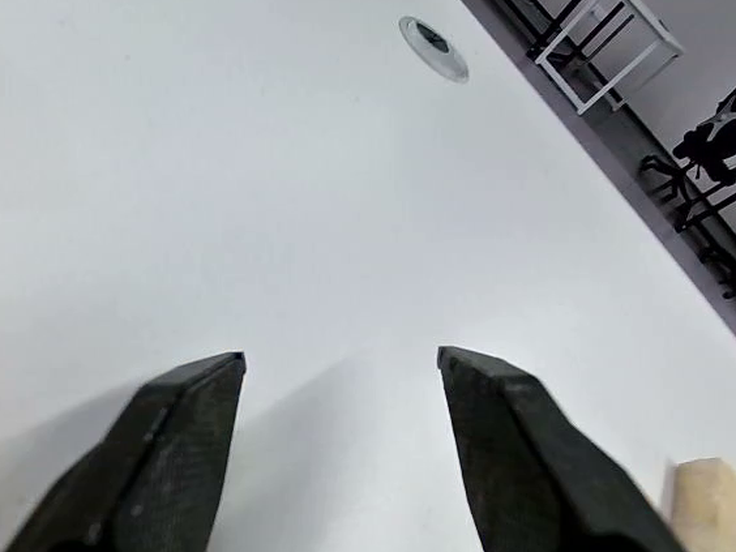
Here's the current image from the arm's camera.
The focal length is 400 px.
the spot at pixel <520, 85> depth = 0.40 m.
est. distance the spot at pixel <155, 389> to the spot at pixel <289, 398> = 0.06 m.
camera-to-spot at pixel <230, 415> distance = 0.09 m.
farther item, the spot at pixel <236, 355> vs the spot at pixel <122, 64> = The spot at pixel <122, 64>.
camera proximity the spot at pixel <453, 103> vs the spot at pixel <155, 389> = The spot at pixel <155, 389>.
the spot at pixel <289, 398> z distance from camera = 0.12 m.
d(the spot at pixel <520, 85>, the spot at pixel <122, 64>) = 0.35 m.
